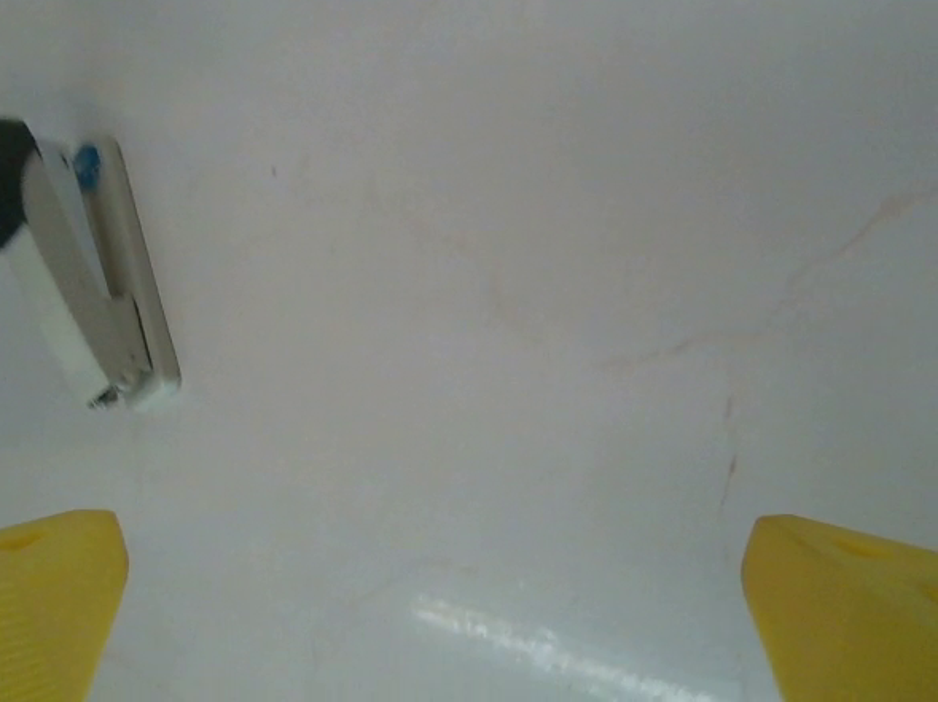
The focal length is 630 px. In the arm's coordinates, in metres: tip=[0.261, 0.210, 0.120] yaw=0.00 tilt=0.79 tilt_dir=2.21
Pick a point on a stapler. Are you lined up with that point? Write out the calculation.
Stapler: pixel (70, 279)
Where the gripper would land if lowered straight down: (616, 480)
Gap right in the image ≈ -0.220 m
Gap up in the image ≈ 0.076 m
Image right, in the arm's axes = (cos(yaw), sin(yaw)) = (cos(0.00), sin(0.00)) = (1.000, 0.000)
Image up, in the arm's axes = (-sin(yaw), cos(yaw)) = (0.000, 1.000)
Move = gap right × image right + gap up × image up = -0.220 × (1.000, 0.000) + 0.076 × (0.000, 1.000) = (-0.220, 0.076) m
Target = tip + move = (0.261, 0.210) + (-0.220, 0.076) = (0.041, 0.286) m
Length of the move = √((-0.220)² + 0.076²) = 0.233 m
Lined up (within 0.02 m)? 0.233 ≥ 0.02, so no
